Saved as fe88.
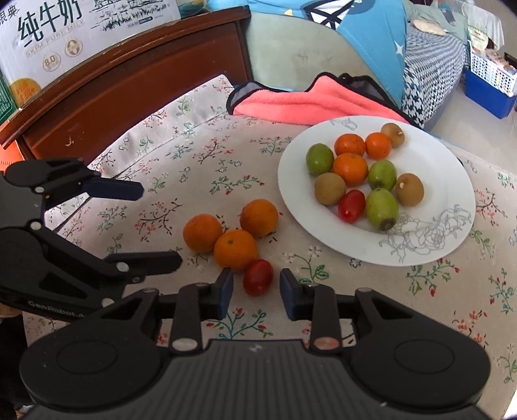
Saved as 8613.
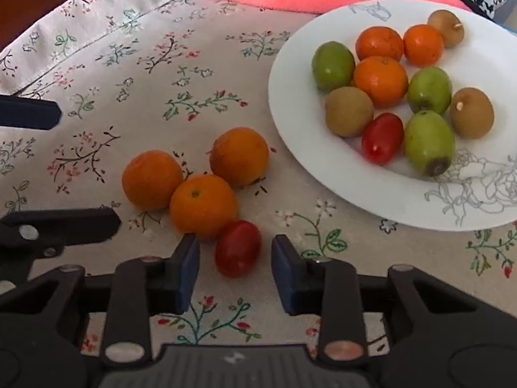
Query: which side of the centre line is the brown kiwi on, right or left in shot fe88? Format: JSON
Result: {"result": "right"}
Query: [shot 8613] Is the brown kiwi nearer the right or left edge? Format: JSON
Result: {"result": "right"}
